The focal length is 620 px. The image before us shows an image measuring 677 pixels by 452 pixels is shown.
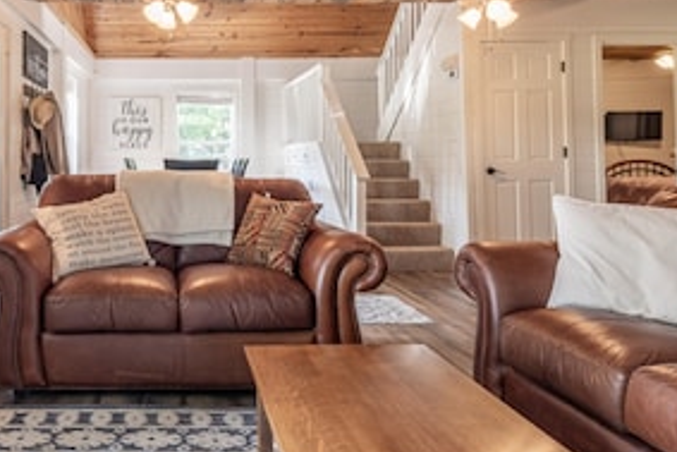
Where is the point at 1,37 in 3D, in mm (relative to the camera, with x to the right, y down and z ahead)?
(-2362, -1326, 3834)

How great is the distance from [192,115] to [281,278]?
17.5ft

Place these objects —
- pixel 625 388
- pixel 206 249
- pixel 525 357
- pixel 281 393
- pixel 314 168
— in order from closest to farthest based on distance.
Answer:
pixel 281 393 < pixel 625 388 < pixel 525 357 < pixel 206 249 < pixel 314 168

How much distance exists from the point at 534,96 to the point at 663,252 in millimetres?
3403

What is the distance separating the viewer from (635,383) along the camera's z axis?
195 cm

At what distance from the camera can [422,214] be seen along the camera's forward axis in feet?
20.5

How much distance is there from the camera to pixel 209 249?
317 centimetres

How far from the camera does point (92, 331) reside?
2448 mm

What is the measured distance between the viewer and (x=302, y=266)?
2912 millimetres

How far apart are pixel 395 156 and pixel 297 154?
118 cm

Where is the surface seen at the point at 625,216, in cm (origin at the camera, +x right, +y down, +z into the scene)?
(96, -6, 256)

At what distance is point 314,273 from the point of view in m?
2.78

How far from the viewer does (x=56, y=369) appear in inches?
95.1

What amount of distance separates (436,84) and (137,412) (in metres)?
4.44

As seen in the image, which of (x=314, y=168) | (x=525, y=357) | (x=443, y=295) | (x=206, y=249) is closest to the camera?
(x=525, y=357)

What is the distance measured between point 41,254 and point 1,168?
6.70ft

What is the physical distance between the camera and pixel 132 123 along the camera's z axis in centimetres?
746

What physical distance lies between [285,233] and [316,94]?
3065 millimetres

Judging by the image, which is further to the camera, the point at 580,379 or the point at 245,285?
the point at 245,285

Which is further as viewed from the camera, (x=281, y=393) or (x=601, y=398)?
(x=601, y=398)

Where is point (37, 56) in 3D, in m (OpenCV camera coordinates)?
(-2.60, -1.47, 4.81)

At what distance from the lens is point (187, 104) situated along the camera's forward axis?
758 centimetres

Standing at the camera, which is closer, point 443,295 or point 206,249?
point 206,249
